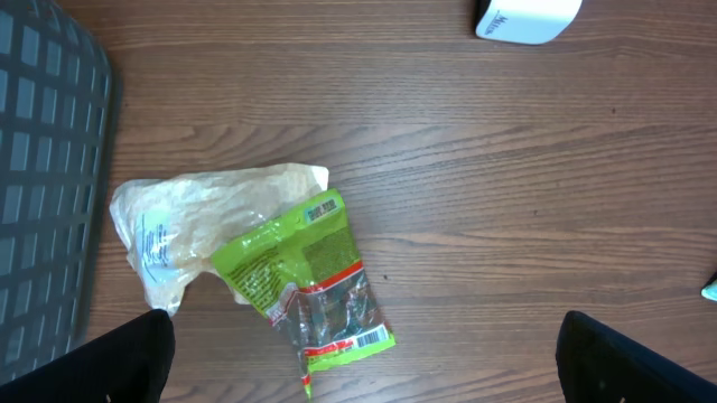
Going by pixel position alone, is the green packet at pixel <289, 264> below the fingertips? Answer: no
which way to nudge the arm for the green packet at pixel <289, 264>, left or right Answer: left
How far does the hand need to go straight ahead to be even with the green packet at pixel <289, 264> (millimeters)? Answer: 227
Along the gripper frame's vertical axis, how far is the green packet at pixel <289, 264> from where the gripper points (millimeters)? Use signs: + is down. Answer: 143
